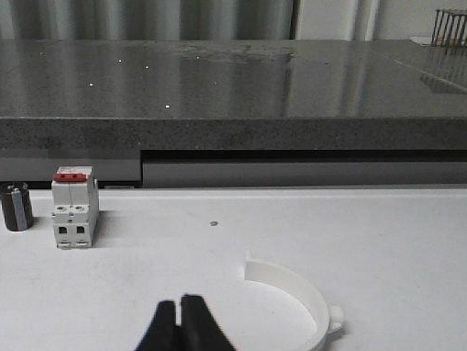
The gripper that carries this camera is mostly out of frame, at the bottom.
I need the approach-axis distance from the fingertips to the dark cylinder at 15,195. To be level with the dark cylinder at 15,195, the gripper must still advance 14 in.
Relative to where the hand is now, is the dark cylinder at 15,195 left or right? The lateral correction needed for the dark cylinder at 15,195 is to the left.
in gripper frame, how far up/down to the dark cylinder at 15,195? The up/down offset of the dark cylinder at 15,195 from the tool axis, in the end effector's frame, is 3 in down.
